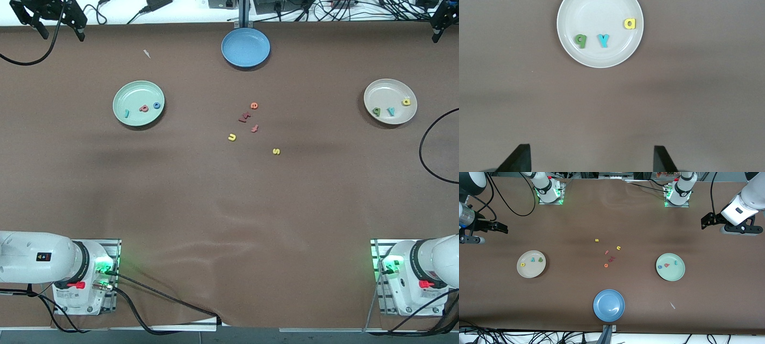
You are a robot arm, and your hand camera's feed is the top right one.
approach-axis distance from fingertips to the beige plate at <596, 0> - 33.9 cm
